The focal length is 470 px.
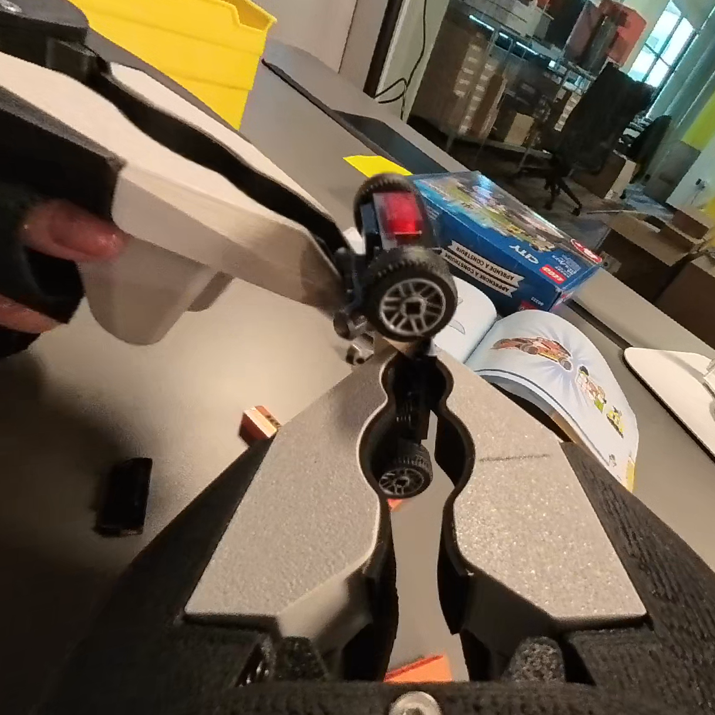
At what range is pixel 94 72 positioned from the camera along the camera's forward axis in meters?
0.16

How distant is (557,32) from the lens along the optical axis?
381.2cm

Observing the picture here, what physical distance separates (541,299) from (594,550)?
313 millimetres

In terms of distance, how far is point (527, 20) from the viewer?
3.29m

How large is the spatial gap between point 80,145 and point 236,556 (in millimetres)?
91

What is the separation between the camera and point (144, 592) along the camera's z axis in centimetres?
7.0

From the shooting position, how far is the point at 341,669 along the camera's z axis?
0.14 m

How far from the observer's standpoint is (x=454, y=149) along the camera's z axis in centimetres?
389.4

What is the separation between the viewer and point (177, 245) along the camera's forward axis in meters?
0.12

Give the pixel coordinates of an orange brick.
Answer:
[259,425]

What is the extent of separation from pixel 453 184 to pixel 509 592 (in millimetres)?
418

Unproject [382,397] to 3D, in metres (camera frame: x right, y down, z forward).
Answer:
(0.007, 0.010, 0.109)

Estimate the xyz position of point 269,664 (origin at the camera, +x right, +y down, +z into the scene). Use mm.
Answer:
(-11, 39, 59)

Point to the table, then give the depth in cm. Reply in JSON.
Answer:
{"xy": [9, 441], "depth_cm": 17.7}

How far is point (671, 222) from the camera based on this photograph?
2706 millimetres
